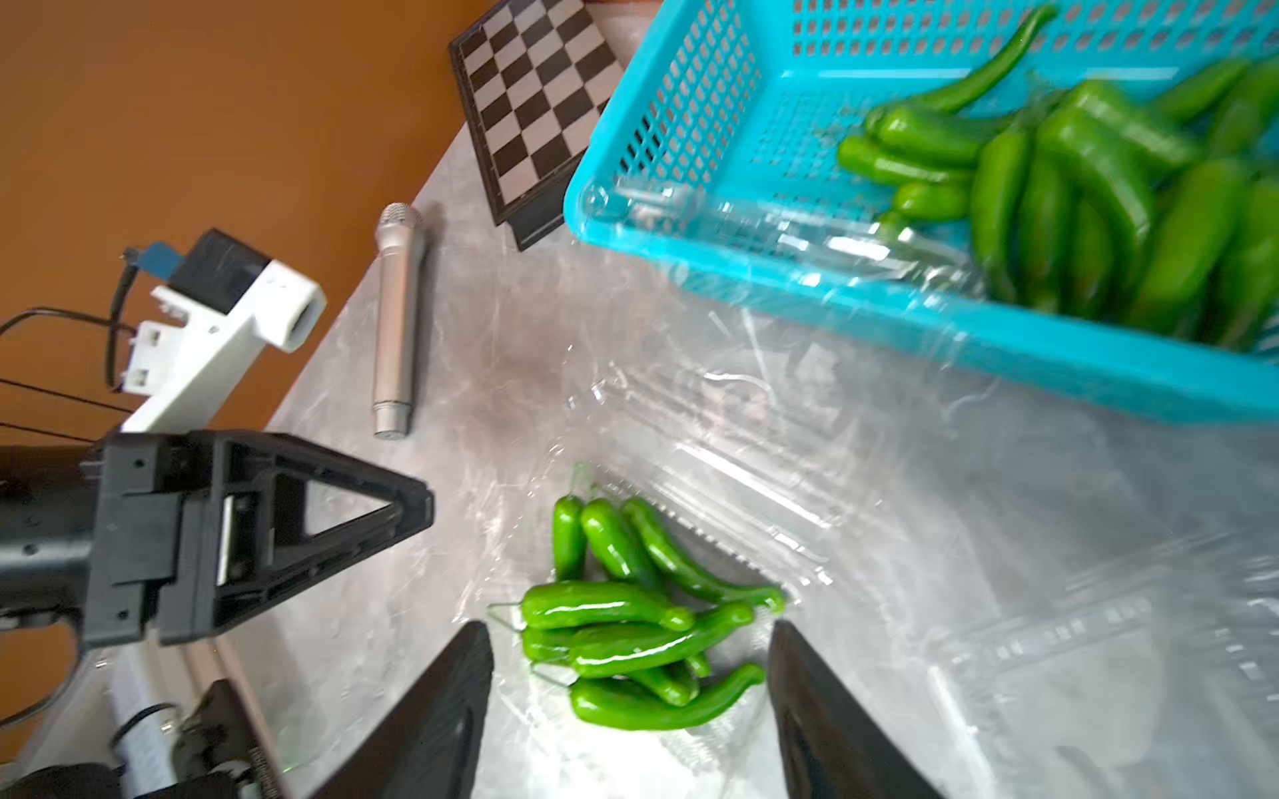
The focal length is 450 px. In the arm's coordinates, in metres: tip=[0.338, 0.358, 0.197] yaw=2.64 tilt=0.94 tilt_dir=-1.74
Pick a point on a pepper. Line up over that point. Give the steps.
Pepper: pixel (686, 572)
Going straight down, the gripper lands at: (756, 617)
Offset right in the picture: about -0.037 m
Offset up in the picture: about 0.021 m
Picture right, in the arm's axes = (cos(yaw), sin(yaw)) = (cos(2.64), sin(2.64)) = (-0.877, 0.481)
Picture up, in the arm's axes = (-sin(yaw), cos(yaw)) = (-0.481, -0.877)
Move = offset right * picture right + offset up * picture up = -0.037 * (-0.877, 0.481) + 0.021 * (-0.481, -0.877) = (0.022, -0.036) m
Goal = tip + move = (0.338, 0.358) + (0.022, -0.036) = (0.360, 0.322) m
Length of the move = sqrt(0.022^2 + (-0.036)^2) = 0.042 m
Lined up before moving (within 0.02 m)? 0.042 >= 0.02, so no
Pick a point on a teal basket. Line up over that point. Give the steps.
Teal basket: pixel (753, 78)
Going straight down, the gripper lands at: (756, 617)
Offset right in the picture: about 0.036 m
Offset up in the picture: about 0.360 m
Picture right, in the arm's axes = (cos(yaw), sin(yaw)) = (cos(2.64), sin(2.64)) = (-0.877, 0.481)
Picture up, in the arm's axes = (-sin(yaw), cos(yaw)) = (-0.481, -0.877)
Move = offset right * picture right + offset up * picture up = 0.036 * (-0.877, 0.481) + 0.360 * (-0.481, -0.877) = (-0.205, -0.298) m
Goal = tip + move = (0.338, 0.358) + (-0.205, -0.298) = (0.133, 0.060) m
Length of the move = sqrt((-0.205)^2 + (-0.298)^2) = 0.362 m
Lined up before moving (within 0.02 m)? 0.362 >= 0.02, so no
